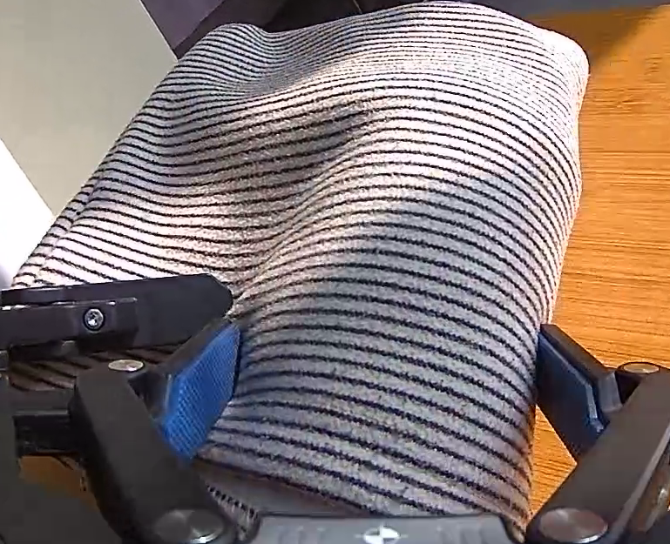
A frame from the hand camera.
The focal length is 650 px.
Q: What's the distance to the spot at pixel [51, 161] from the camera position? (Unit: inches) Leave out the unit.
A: 27.5
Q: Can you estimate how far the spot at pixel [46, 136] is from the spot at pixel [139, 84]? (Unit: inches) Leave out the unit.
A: 6.0
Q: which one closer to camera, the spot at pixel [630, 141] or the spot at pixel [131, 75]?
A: spot at pixel [630, 141]
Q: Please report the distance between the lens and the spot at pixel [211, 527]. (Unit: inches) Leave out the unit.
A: 2.3
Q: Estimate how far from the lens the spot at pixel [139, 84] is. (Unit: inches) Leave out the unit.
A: 31.1
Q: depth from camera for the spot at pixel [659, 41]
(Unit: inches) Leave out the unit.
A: 9.9
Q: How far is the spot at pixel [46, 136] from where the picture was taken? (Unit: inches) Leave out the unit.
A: 27.3
